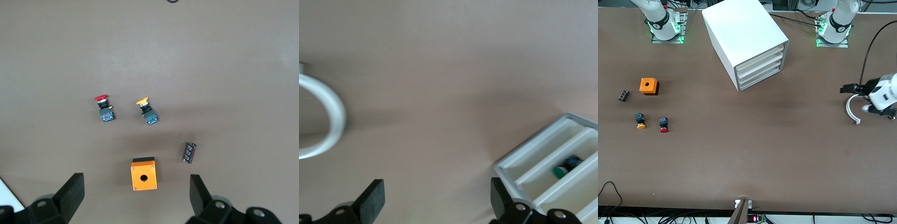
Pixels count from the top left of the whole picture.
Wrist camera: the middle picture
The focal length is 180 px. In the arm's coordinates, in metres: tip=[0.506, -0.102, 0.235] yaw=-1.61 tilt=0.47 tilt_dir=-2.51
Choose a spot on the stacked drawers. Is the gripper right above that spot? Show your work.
Stacked drawers: at (542, 170)
Going straight down, the gripper lands at: (408, 96)
Gap right in the picture ≈ 0.317 m
Gap up in the picture ≈ -0.225 m
Picture right, in the arm's axes = (cos(yaw), sin(yaw)) = (cos(-1.61), sin(-1.61)) = (-0.039, -0.999)
Picture up, in the arm's axes = (-sin(yaw), cos(yaw)) = (0.999, -0.039)
Move = gap right × picture right + gap up × picture up = 0.317 × (-0.039, -0.999) + (-0.225) × (0.999, -0.039) = (-0.237, -0.308) m
Target = tip + move = (0.506, -0.102) + (-0.237, -0.308) = (0.269, -0.410) m
Distance to move = √((-0.237)² + (-0.308)²) = 0.389 m
Lined up (within 0.02 m)? 0.389 ≥ 0.02, so no
